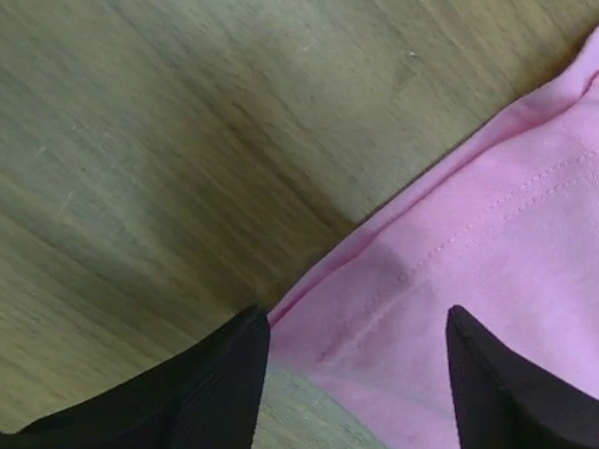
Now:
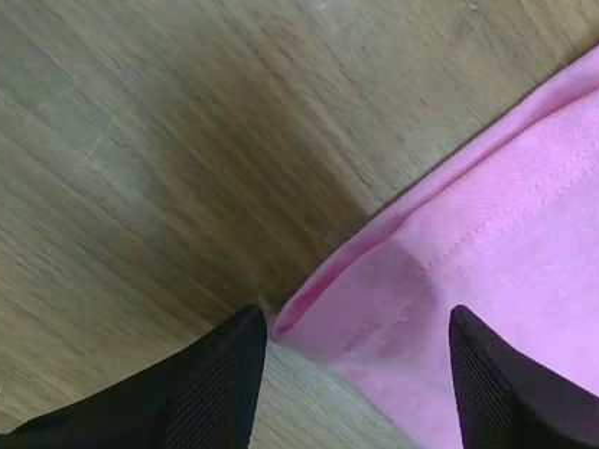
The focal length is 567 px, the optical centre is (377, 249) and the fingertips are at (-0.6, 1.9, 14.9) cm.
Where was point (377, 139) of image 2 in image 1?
[331, 180]
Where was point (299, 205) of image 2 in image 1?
[261, 245]
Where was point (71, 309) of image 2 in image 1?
[50, 356]
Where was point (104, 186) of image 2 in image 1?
[76, 239]
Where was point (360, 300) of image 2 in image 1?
[333, 314]
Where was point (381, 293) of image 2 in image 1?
[353, 307]
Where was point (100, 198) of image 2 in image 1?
[72, 250]
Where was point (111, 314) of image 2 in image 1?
[88, 358]
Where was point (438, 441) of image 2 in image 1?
out of view
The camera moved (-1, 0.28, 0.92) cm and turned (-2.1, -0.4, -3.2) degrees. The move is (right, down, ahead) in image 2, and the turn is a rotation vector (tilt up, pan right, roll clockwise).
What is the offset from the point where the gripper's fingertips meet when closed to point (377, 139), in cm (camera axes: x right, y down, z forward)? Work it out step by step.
In image 1: (331, 180)
Lens distortion: small
Corrected for the turn = (331, 180) rotated by (2.1, 0.4, 3.2) degrees = (339, 156)
Disparity in x = 339 − 377 = -38 px
Pixels from centre = 339 − 377 = -38 px
Depth = (focal length × move right − pixels from centre × move ahead) ÷ disparity = (567 × (-1) − (-38) × 0.92) ÷ (-38) = (-567 − (-34.96)) ÷ (-38) = -532.04 ÷ (-38) = 14.0 cm
Right of the camera = (x − centre x) × depth ÷ focal length = (377 − 377) × 14.0 ÷ 567 = 0.0 cm
Down from the camera = (y − centre y) × depth ÷ focal length = (139 − 249) × 14.0 ÷ 567 = -2.7 cm
Offset = (right, down, depth) − fingertips = (0.0, -2.7, 14.0) − (-0.6, 1.9, 14.9) = (0.6, -4.6, -0.9) cm
Is that point where the fingertips would close? no
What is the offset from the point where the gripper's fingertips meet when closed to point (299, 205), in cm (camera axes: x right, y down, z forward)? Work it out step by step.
In image 1: (261, 245)
Lens distortion: small
Corrected for the turn = (261, 245) rotated by (2.1, 0.4, 3.2) degrees = (266, 218)
Disparity in x = 266 − 299 = -33 px
Pixels from centre = 266 − 377 = -111 px
Depth = (focal length × move right − pixels from centre × move ahead) ÷ disparity = (567 × (-1) − (-111) × 0.92) ÷ (-33) = (-567 − (-102.12)) ÷ (-33) = -464.88 ÷ (-33) = 14.1 cm
Right of the camera = (x − centre x) × depth ÷ focal length = (299 − 377) × 14.1 ÷ 567 = -1.9 cm
Down from the camera = (y − centre y) × depth ÷ focal length = (205 − 249) × 14.1 ÷ 567 = -1.1 cm
Offset = (right, down, depth) − fingertips = (-1.9, -1.1, 14.1) − (-0.6, 1.9, 14.9) = (-1.3, -3.0, -0.8) cm
Is that point where the fingertips would close? no
